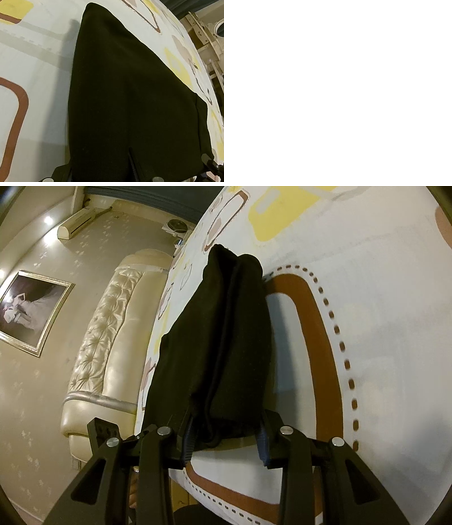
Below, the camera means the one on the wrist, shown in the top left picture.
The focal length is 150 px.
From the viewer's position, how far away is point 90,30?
0.516ft

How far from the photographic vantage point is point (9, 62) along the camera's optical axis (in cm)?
12.8

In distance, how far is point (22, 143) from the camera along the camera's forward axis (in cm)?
10.5

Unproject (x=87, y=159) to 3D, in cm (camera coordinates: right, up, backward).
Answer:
(-1.5, -4.2, -8.5)

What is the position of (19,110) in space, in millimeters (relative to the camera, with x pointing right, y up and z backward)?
(-82, -15, -116)

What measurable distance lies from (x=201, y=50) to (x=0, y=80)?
8.534ft

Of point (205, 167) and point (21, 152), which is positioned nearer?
point (21, 152)

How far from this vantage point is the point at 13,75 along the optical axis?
12.5 centimetres

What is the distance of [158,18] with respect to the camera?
0.691 meters

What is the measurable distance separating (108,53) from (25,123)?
0.103 m

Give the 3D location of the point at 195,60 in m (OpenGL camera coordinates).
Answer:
(0.543, 0.220, -0.874)

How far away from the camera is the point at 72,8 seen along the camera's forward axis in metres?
0.244

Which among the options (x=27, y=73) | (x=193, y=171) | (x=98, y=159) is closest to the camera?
(x=98, y=159)

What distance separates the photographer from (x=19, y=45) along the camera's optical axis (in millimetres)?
144

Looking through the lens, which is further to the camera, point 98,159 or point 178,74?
point 178,74

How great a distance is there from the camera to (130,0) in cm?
52.3

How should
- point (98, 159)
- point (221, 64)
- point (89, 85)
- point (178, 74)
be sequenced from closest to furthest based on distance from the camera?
point (98, 159) → point (89, 85) → point (178, 74) → point (221, 64)

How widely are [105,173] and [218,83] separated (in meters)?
2.321

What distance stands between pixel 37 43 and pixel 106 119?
130 millimetres

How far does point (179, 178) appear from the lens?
0.157 meters

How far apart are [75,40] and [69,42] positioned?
0.046 ft

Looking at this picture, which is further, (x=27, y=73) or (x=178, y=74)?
(x=178, y=74)

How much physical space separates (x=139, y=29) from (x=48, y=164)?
40.5 cm
